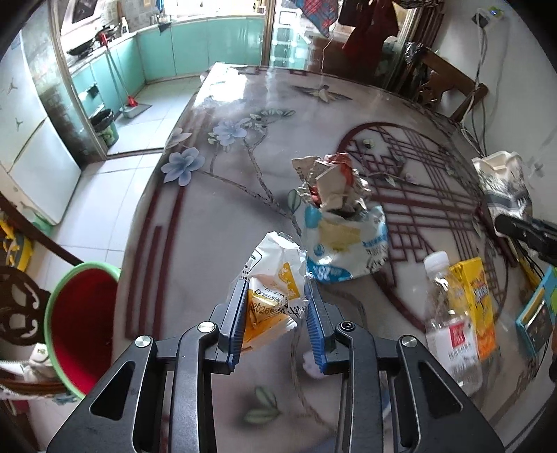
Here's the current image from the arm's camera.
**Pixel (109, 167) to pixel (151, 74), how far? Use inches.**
60.0

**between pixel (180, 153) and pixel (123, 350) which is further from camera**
pixel (180, 153)

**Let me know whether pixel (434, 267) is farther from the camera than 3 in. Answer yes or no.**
yes

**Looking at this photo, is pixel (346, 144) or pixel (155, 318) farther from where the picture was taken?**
pixel (346, 144)

